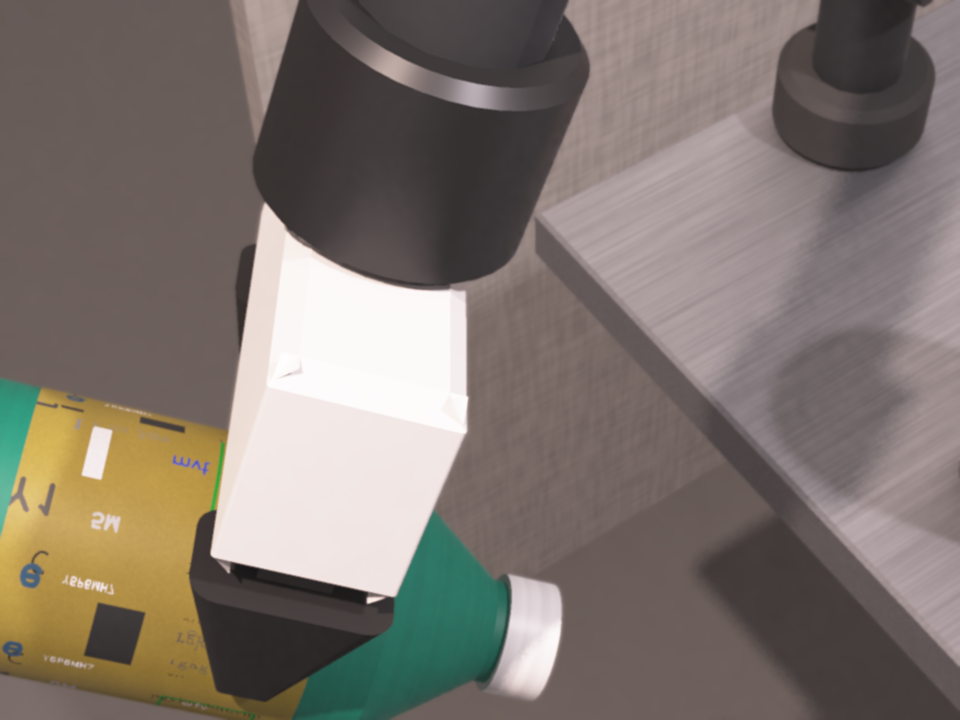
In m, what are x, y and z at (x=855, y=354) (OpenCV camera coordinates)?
(0.153, -0.002, 0.736)

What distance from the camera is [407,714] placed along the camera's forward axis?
154.4 centimetres

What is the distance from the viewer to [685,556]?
1632mm

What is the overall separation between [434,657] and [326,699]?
28 millimetres

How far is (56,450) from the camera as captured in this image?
40.9cm

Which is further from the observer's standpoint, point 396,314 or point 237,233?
point 237,233

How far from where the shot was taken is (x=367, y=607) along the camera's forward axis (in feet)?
1.224

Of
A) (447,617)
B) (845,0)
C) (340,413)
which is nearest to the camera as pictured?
(340,413)

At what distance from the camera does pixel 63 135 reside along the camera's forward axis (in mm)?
1989

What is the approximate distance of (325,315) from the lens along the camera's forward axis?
34.1cm

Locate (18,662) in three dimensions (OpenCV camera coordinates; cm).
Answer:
(-10.6, 6.9, 41.4)

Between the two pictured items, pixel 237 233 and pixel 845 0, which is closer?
pixel 845 0

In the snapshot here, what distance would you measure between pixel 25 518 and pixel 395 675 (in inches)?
3.65

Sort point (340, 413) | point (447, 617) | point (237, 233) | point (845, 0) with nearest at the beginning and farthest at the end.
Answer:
point (340, 413) → point (447, 617) → point (845, 0) → point (237, 233)

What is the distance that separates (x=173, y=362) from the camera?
5.867ft

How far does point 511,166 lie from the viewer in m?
0.342

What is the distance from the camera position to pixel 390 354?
0.339 m

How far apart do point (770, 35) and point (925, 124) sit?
47.2cm

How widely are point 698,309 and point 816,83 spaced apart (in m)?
0.117

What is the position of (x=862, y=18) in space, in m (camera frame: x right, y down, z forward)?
(0.158, -0.141, 0.747)

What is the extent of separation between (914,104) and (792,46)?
60 millimetres

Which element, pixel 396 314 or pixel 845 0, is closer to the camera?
pixel 396 314

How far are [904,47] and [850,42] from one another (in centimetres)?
2.7
